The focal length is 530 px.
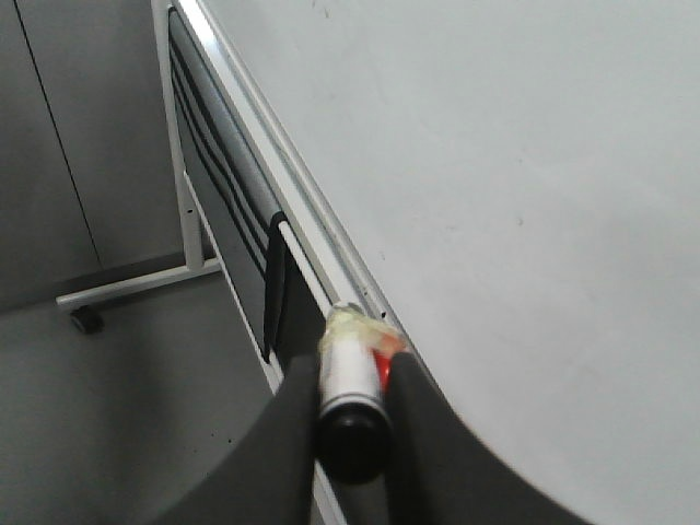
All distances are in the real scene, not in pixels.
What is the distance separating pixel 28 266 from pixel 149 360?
1.001 ft

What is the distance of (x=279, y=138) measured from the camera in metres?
0.425

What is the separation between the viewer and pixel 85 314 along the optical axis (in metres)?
1.168

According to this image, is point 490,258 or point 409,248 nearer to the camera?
point 490,258

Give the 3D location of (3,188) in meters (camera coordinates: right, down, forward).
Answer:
(-0.577, -0.103, 0.890)

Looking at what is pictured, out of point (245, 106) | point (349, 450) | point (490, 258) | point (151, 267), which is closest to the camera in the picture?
point (349, 450)

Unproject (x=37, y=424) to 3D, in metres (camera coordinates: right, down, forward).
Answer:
(-0.613, 0.336, 1.046)

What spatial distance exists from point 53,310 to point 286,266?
0.898 meters

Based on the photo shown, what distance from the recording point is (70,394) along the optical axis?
109.7cm

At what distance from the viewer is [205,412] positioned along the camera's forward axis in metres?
1.119

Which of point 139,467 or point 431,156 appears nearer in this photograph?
point 431,156

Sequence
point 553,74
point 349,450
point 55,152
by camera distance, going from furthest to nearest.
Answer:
1. point 55,152
2. point 553,74
3. point 349,450

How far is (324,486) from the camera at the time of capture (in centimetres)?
61.5

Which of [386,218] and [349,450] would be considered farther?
[386,218]

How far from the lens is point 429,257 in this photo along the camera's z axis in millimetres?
271

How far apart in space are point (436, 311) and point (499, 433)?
65 mm

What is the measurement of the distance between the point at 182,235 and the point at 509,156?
1054mm

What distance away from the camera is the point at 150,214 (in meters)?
1.077

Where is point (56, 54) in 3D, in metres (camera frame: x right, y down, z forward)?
(-0.418, -0.277, 0.758)

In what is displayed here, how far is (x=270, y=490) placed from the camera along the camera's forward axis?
0.067m

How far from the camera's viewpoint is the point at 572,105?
0.171 m

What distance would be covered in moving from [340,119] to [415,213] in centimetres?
8.9

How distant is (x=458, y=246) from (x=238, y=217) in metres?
0.422
